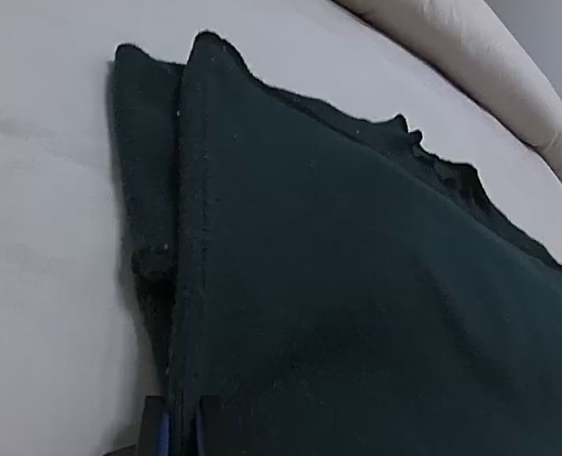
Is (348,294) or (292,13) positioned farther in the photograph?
(292,13)

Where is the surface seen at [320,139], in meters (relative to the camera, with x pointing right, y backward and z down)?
(0.023, -0.267, -0.049)

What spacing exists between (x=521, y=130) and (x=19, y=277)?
980 mm

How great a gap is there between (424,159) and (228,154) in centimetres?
23.3

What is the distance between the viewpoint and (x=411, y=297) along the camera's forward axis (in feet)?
0.715

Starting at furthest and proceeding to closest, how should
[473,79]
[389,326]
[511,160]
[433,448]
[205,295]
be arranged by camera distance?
[473,79], [511,160], [389,326], [433,448], [205,295]

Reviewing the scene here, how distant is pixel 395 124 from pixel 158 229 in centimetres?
27.2

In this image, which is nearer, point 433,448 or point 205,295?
point 205,295

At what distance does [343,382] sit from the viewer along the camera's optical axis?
0.543 ft

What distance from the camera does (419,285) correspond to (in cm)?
22.7

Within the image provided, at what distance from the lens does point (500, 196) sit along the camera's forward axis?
1.747 ft

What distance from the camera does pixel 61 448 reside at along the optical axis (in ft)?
0.347

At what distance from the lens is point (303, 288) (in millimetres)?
180

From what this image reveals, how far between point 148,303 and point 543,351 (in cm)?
25.9

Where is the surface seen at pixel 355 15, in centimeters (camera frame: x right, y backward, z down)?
(14.5, -79.7, -37.4)

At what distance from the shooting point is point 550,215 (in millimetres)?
652

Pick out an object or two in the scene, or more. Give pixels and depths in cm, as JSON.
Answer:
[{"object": "dark green garment", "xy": [373, 306], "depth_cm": 19.8}]

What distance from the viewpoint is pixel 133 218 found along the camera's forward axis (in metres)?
0.168
